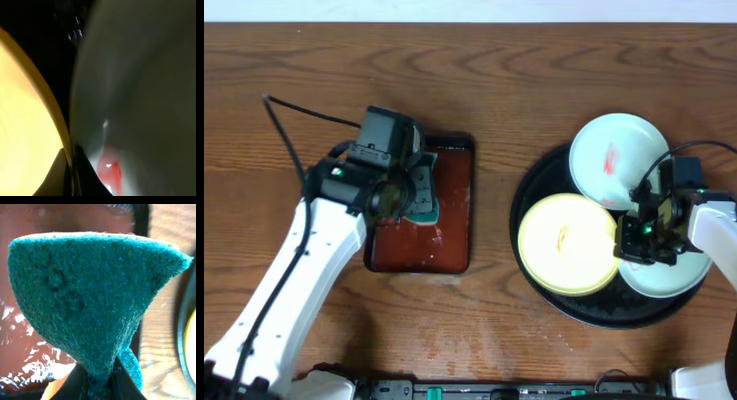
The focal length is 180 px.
Point (62, 173) or point (126, 148): which one is farther away from the camera? Use a full sentence.
=> Seen from the camera, of point (62, 173) and point (126, 148) the further one is point (126, 148).
What depth would a depth sensor at the camera report for point (22, 175) in centimeters? Use a full sentence.
=> The distance between the camera and point (22, 175) comes out to 11.7 cm.
is the camera less than 10 cm away from point (178, 19)
=> Yes.
Distance of point (22, 166) from the lens in centimeters? Use a full sentence.
=> Measured from the camera, point (22, 166) is 11.3 cm away.
Next, the distance between point (57, 143) and point (94, 128). [centimeters] Use a full sentence.
=> As the crow flies, point (57, 143) to point (94, 128) is 2.3 cm.
